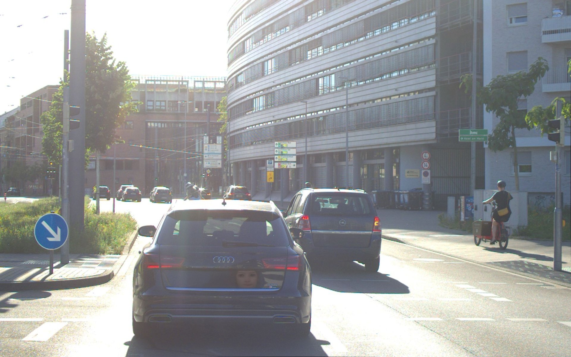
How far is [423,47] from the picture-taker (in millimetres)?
67044

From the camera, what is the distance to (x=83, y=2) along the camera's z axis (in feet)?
82.9

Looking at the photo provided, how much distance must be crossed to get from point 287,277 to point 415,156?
207 feet

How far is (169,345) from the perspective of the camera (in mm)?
10368

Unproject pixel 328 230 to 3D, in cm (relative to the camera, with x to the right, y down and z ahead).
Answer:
(83, 103, 1896)

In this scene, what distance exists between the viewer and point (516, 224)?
86.6 feet

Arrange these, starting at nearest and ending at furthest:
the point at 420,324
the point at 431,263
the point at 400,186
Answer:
1. the point at 420,324
2. the point at 431,263
3. the point at 400,186

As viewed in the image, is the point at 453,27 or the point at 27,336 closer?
the point at 27,336

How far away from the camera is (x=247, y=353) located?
9.99m

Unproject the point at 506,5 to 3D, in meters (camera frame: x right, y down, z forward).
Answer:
(13.07, -9.88, 59.74)

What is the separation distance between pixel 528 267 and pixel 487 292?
5.98m

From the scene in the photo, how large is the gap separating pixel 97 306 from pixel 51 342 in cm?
370

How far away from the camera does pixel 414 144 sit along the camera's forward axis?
68.0m

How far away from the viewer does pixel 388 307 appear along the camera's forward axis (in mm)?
14809

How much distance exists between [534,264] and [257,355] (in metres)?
15.9

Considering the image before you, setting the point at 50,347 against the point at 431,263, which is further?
the point at 431,263

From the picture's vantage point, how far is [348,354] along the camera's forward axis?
32.6 ft

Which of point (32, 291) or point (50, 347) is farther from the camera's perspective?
point (32, 291)

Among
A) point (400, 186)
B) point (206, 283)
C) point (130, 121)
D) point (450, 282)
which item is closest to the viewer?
point (206, 283)

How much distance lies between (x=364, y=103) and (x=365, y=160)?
4.49 metres

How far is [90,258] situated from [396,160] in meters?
50.6

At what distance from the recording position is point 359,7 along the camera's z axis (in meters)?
78.2

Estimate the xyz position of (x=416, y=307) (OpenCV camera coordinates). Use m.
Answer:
(1.94, 1.93, 14.88)
